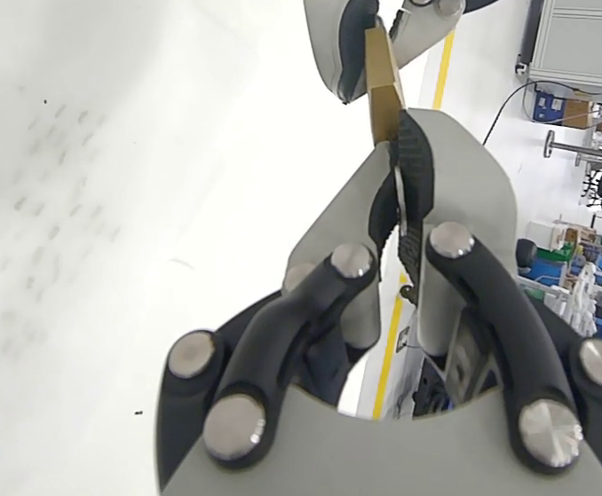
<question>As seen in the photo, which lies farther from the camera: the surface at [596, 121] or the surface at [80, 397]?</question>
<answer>the surface at [596, 121]</answer>
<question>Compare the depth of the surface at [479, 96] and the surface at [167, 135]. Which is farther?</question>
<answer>the surface at [479, 96]</answer>
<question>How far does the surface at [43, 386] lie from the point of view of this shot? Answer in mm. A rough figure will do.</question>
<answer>roughly 304 mm</answer>
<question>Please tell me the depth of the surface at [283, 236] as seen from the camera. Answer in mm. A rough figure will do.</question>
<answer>roughly 413 mm</answer>
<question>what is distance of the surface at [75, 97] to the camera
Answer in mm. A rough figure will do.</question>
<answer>roughly 242 mm</answer>
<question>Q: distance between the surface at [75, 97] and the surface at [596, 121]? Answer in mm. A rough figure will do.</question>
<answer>roughly 4089 mm</answer>
